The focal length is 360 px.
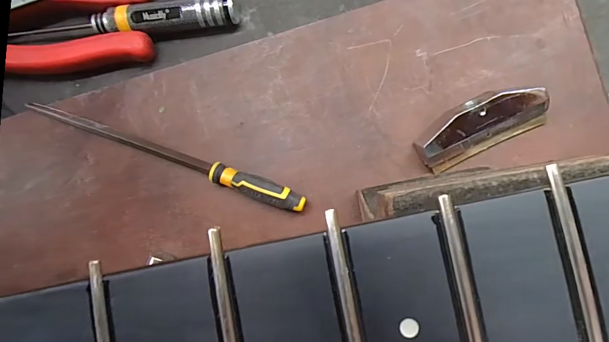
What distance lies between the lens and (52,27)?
222 millimetres

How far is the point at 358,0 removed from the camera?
0.22 meters

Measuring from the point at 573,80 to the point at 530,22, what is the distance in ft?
0.12

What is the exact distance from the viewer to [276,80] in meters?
0.19

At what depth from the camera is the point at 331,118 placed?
0.626 feet

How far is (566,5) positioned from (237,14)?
180mm

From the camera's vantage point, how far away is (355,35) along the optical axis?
19.1 cm

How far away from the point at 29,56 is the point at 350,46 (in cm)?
19.1

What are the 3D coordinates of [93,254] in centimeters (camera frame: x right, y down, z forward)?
(-13.0, 5.2, 22.0)

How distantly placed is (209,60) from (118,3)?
7.3cm

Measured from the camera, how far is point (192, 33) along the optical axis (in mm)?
220

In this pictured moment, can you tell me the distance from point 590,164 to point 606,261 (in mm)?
27

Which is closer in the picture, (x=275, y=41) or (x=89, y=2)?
(x=275, y=41)

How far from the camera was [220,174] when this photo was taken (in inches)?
7.24

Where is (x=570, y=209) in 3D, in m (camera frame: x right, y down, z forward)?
(0.058, 0.008, 0.078)

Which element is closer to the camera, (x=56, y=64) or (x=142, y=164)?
(x=142, y=164)

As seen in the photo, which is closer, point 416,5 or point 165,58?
point 416,5

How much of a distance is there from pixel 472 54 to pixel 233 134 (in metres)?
0.13

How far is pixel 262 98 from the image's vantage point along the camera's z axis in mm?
193

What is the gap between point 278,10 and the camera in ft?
0.73

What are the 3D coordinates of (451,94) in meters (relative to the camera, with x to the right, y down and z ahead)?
(0.076, -0.040, 0.186)
